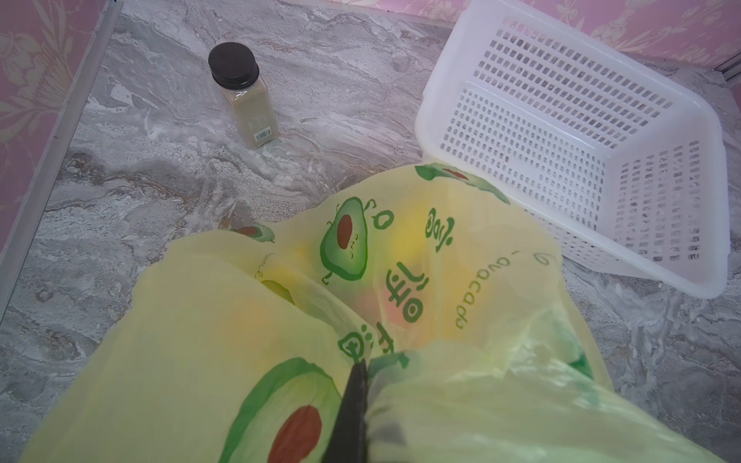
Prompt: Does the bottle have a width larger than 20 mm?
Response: yes

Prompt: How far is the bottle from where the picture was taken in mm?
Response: 247

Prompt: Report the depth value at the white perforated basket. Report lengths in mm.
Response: 411

